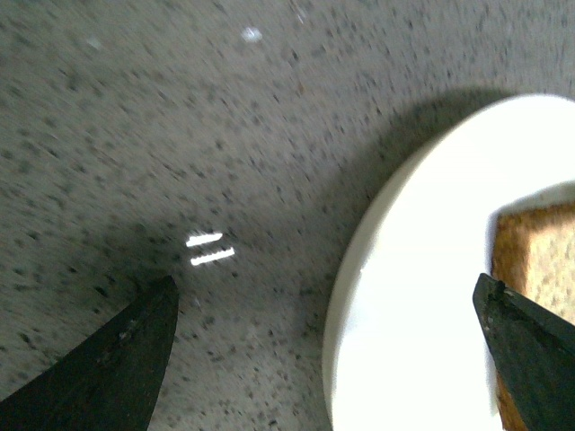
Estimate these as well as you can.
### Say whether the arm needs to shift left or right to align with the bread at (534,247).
right

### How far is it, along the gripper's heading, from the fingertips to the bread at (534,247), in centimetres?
approx. 4.1 centimetres

